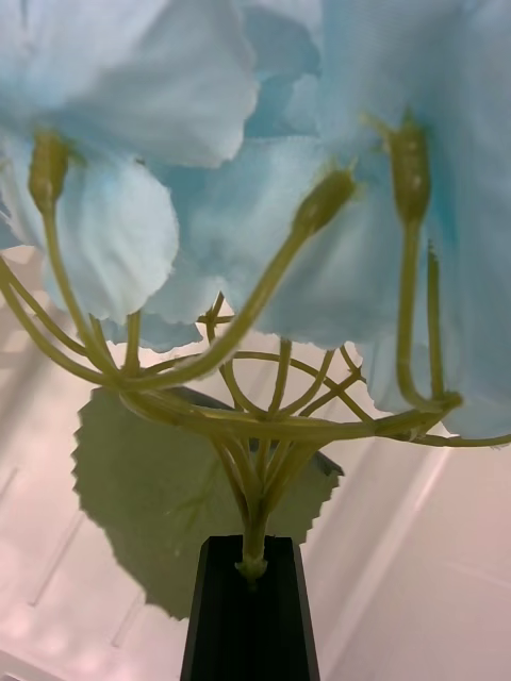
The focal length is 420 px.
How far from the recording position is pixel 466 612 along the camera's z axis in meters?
0.288

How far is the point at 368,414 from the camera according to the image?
276 millimetres

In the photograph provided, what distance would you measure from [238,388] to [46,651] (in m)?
0.208

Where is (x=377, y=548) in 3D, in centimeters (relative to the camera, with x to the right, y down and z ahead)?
(8.5, 14.2, 28.4)

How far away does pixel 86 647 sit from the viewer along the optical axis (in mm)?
265

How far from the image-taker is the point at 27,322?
259mm

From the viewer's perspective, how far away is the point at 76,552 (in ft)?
0.867

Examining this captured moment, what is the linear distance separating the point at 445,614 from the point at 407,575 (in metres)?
0.040

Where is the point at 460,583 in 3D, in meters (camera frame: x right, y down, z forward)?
(0.144, 0.169, 0.287)

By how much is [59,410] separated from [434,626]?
11.58 inches

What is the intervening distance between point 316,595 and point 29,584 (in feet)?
0.614

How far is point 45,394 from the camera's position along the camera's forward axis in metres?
0.263

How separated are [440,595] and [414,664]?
0.168ft

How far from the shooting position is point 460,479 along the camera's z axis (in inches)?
11.27

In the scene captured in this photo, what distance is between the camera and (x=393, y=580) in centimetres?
28.5

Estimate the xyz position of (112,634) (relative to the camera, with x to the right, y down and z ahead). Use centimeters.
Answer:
(-9.1, 19.0, 26.6)

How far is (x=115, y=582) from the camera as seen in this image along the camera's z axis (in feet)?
0.872

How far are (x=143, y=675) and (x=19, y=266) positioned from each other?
272mm
